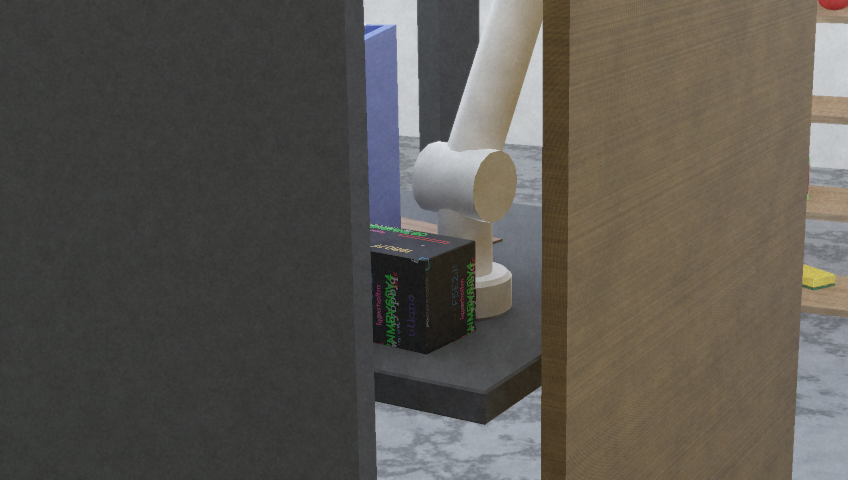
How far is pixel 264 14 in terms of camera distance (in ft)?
2.830

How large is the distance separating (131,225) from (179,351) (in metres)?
0.091

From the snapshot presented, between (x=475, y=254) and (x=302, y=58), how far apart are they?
404 millimetres

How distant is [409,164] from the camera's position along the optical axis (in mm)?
4928

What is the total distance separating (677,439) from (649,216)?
22.5 centimetres

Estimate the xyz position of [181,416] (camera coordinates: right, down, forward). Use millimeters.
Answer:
(-166, 121, 979)

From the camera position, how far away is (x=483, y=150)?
3.954 ft

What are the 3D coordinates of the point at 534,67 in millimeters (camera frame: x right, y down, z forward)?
(396, -618, 5130)

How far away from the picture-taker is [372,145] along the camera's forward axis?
1.355 meters

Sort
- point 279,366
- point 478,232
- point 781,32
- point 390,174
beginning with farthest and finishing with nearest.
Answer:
1. point 390,174
2. point 781,32
3. point 478,232
4. point 279,366

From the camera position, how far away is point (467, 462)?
251.2cm

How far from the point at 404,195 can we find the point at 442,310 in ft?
1.768

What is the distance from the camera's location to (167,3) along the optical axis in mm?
901

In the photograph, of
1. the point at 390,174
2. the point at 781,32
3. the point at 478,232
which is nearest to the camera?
the point at 478,232

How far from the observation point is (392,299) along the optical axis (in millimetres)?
1152

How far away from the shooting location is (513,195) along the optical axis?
122.9cm

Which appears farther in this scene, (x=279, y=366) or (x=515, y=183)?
(x=515, y=183)

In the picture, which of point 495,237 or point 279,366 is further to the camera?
point 495,237

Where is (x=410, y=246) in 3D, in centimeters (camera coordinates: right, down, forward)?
(-1.1, 0.5, 116.4)

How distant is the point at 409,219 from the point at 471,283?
0.384 m

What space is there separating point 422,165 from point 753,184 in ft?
1.040

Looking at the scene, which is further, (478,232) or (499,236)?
(499,236)

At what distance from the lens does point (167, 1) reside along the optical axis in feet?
2.953
